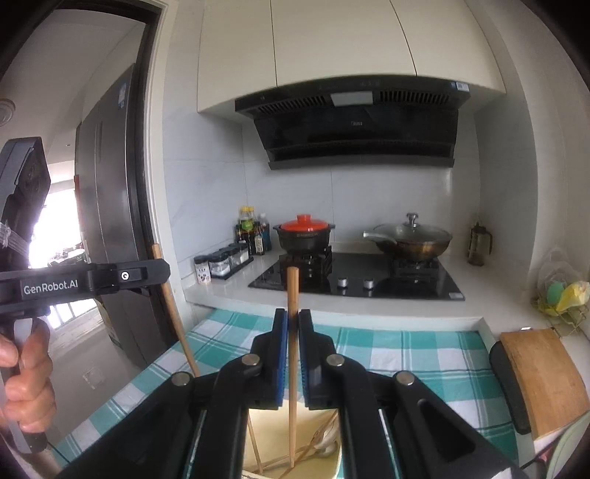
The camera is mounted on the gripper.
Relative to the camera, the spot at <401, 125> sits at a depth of 738 millimetres.
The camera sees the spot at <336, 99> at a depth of 695 millimetres.
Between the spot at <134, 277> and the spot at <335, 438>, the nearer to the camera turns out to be the spot at <134, 277>.
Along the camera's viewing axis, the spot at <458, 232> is 906 millimetres out.
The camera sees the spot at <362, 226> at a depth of 1092 millimetres.
